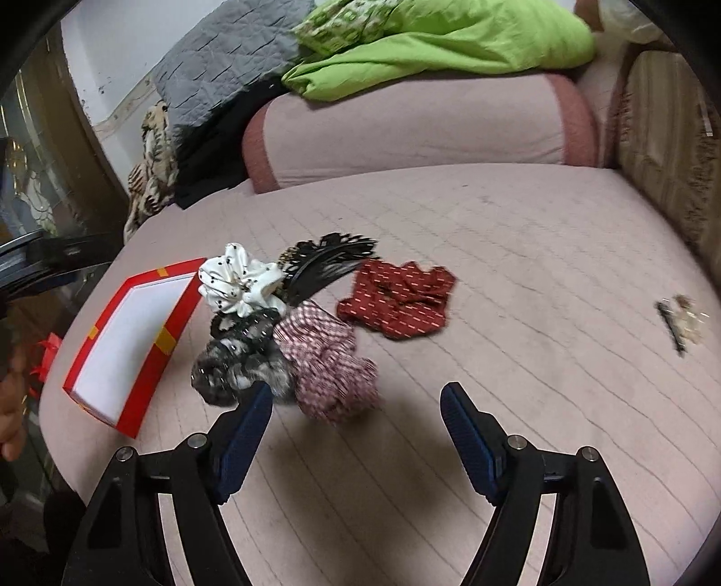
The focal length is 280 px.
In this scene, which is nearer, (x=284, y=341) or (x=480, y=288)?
(x=284, y=341)

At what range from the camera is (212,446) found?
0.07 metres

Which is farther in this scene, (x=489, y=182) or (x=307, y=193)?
(x=307, y=193)

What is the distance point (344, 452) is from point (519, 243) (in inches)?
10.44

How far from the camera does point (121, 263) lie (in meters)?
0.59

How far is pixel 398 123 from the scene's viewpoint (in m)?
0.43

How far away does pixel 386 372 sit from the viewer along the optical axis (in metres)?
0.21

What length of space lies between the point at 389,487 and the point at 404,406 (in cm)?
5.8

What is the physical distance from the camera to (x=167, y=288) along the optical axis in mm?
374

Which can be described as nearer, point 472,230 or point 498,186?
point 472,230

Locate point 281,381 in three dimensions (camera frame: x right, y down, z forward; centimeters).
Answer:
(-5.2, 4.8, 18.2)

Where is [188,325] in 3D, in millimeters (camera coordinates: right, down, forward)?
(-214, 18, 307)

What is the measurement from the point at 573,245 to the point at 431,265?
17.3 centimetres

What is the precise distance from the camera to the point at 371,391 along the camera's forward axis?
180 mm

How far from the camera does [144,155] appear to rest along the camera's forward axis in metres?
0.59

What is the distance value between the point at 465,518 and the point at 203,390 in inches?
8.01

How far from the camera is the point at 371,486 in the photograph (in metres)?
0.15
